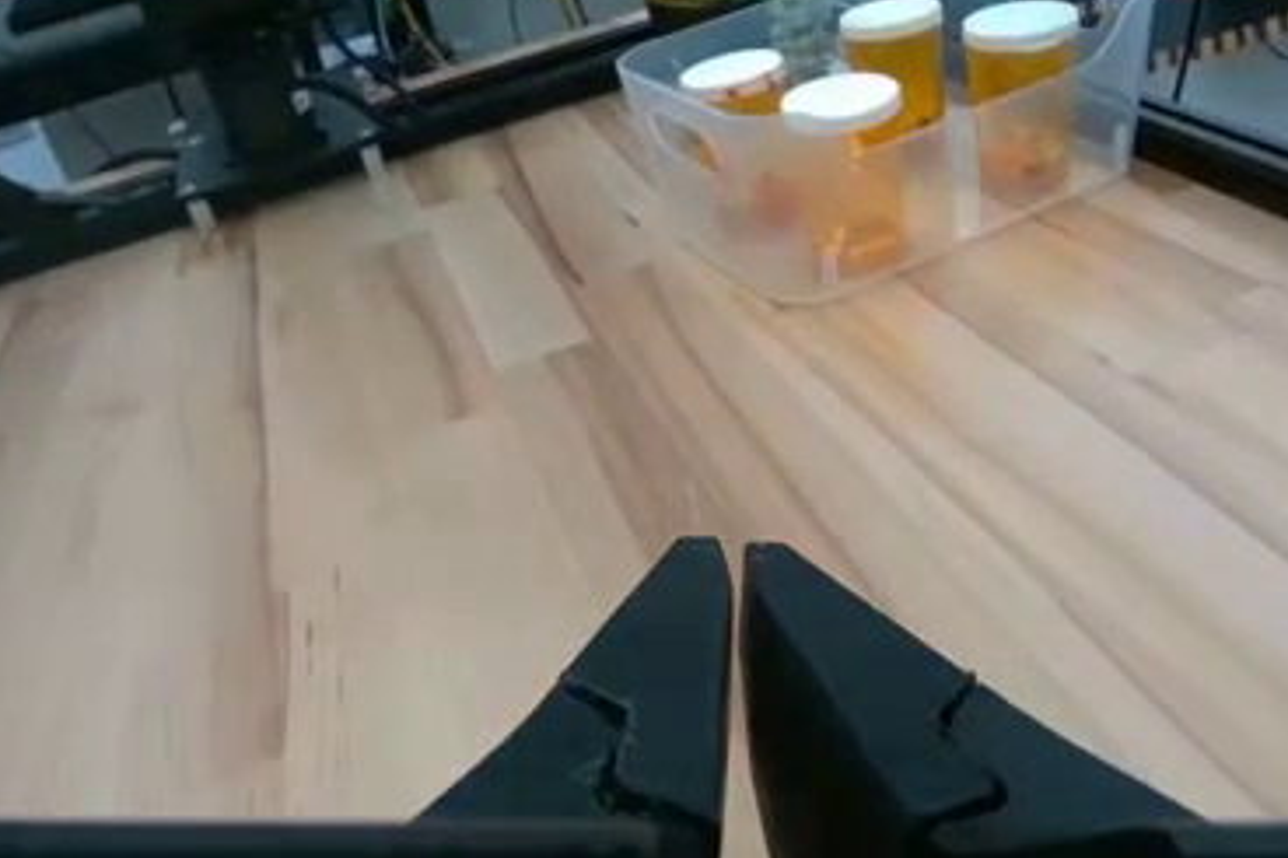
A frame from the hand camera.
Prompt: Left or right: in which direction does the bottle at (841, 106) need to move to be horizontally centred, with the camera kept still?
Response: Left

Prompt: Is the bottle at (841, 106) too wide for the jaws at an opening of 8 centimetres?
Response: No

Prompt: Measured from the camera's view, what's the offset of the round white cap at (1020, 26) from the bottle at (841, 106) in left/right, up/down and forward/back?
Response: Right 7.8 centimetres, up 4.1 centimetres, forward 3.1 centimetres

